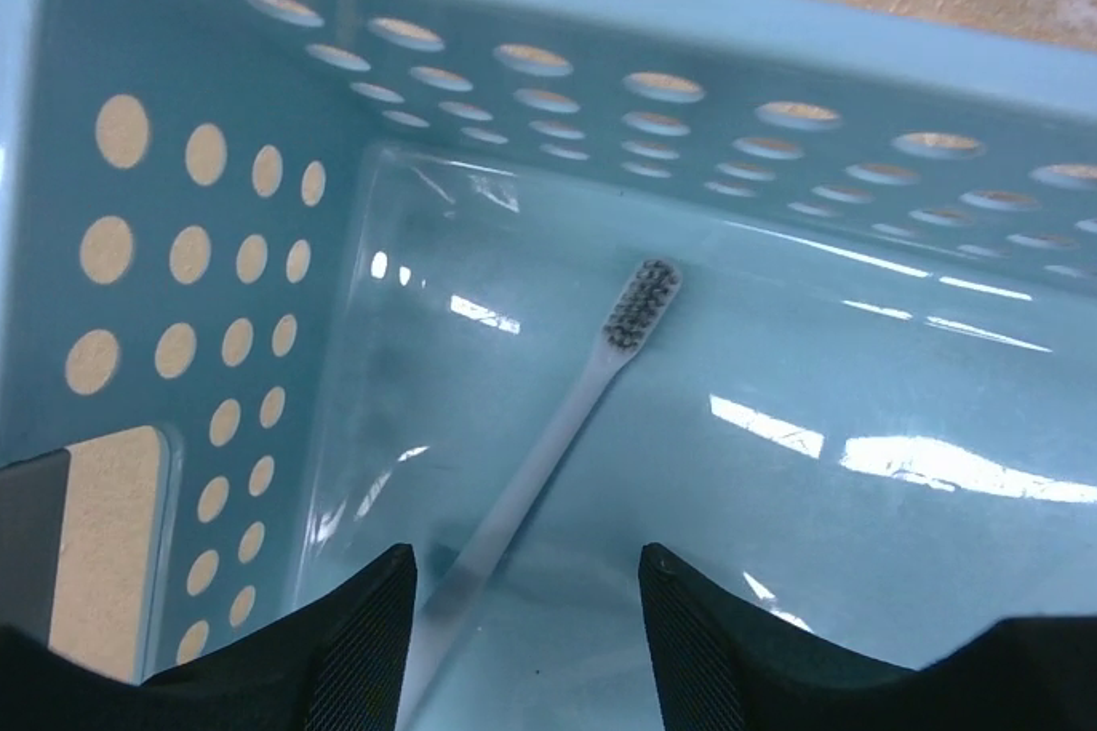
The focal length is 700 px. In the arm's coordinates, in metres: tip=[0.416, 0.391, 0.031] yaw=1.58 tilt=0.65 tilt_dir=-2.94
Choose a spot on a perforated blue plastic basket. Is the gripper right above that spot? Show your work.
Perforated blue plastic basket: at (298, 207)
Where the gripper would land: (534, 537)
Gap right in the picture ≈ -0.040 m
Gap up in the picture ≈ 0.070 m
Picture right, in the arm's axes = (cos(yaw), sin(yaw)) = (cos(1.58), sin(1.58)) = (-0.009, 1.000)
Picture up, in the arm's axes = (-sin(yaw), cos(yaw)) = (-1.000, -0.009)
Move = gap right · picture right + gap up · picture up = -0.040 · (-0.009, 1.000) + 0.070 · (-1.000, -0.009) = (-0.070, -0.041) m
New position = tip + move = (0.416, 0.391) + (-0.070, -0.041) = (0.346, 0.350) m
Length of the move = √((-0.070)² + (-0.041)²) = 0.081 m
Lined up (within 0.02 m)? 0.081 ≥ 0.02, so no
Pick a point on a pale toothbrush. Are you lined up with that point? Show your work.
Pale toothbrush: at (654, 282)
Where the gripper would land: (534, 537)
Gap right in the picture ≈ 0.026 m
Gap up in the picture ≈ 0.057 m
Picture right, in the arm's axes = (cos(yaw), sin(yaw)) = (cos(1.58), sin(1.58)) = (-0.009, 1.000)
Picture up, in the arm's axes = (-sin(yaw), cos(yaw)) = (-1.000, -0.009)
Move = gap right · picture right + gap up · picture up = 0.026 · (-0.009, 1.000) + 0.057 · (-1.000, -0.009) = (-0.057, 0.025) m
New position = tip + move = (0.416, 0.391) + (-0.057, 0.025) = (0.359, 0.416) m
Length of the move = √((-0.057)² + 0.025²) = 0.062 m
Lined up (within 0.02 m)? 0.062 ≥ 0.02, so no
